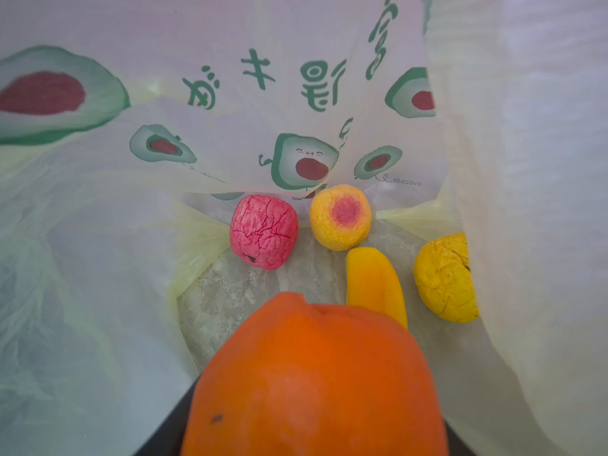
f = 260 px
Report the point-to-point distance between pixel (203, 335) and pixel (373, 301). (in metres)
roughly 0.163m

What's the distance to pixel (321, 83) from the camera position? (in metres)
roughly 0.135m

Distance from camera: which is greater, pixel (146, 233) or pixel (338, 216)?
pixel (146, 233)

